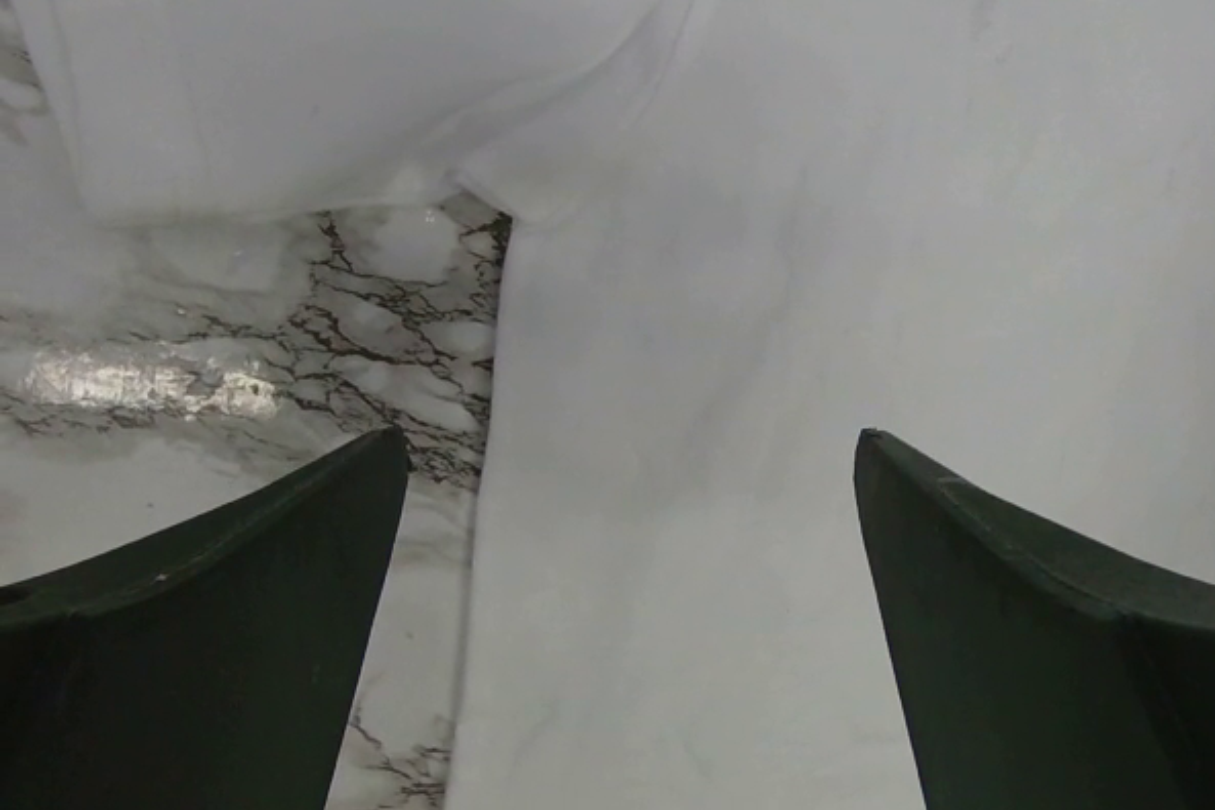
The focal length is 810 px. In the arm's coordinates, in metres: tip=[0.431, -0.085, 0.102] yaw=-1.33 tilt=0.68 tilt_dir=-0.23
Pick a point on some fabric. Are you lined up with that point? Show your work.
Fabric: at (976, 214)
Where the gripper would land if lowered straight down: (536, 337)
Error right in the image ≈ 0.145 m
Error up in the image ≈ 0.027 m
Image right, in the arm's axes = (cos(yaw), sin(yaw)) = (cos(-1.33), sin(-1.33)) = (0.238, -0.971)
Image up, in the arm's axes = (-sin(yaw), cos(yaw)) = (0.971, 0.238)
Move = error right * image right + error up * image up = 0.145 * (0.238, -0.971) + 0.027 * (0.971, 0.238) = (0.061, -0.134) m
Target = tip + move = (0.431, -0.085) + (0.061, -0.134) = (0.492, -0.219) m
Distance to move = sqrt(0.061^2 + (-0.134)^2) = 0.147 m
Lined up (within 0.02 m)? 0.147 >= 0.02, so no
